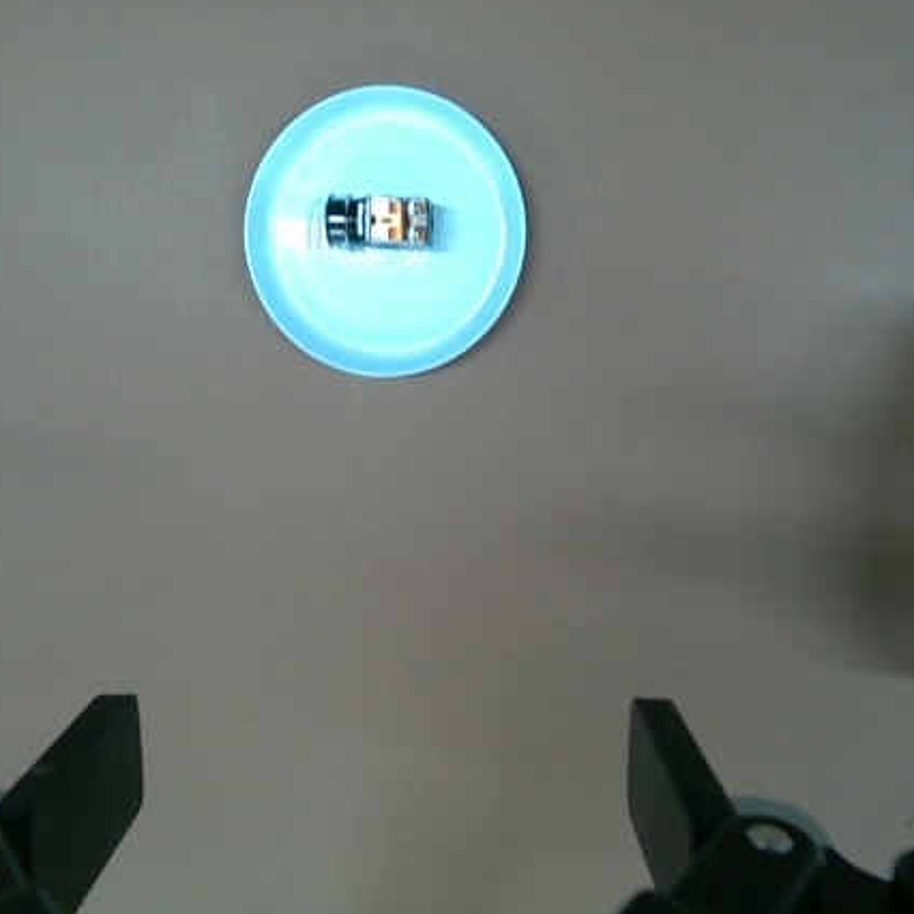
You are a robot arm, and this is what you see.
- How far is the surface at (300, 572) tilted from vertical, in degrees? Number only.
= 90
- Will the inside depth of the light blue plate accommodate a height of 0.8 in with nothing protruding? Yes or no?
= no
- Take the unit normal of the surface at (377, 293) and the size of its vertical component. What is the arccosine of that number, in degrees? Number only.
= 1
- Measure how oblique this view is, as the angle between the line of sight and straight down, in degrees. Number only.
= 11
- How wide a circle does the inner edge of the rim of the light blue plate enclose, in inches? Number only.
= 6.7
